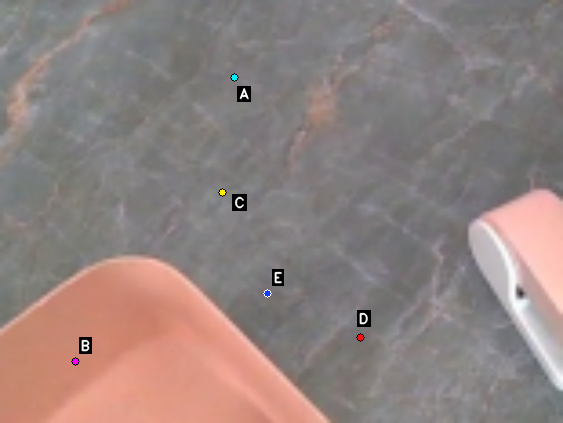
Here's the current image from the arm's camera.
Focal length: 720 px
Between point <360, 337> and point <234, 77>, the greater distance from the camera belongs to point <234, 77>.
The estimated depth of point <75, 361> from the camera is 21.9 centimetres.
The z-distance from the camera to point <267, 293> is 24.0 centimetres.
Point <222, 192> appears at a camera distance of 26.0 centimetres.
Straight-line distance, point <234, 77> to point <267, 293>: 9.1 centimetres.
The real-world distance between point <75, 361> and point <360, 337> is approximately 8.5 centimetres.
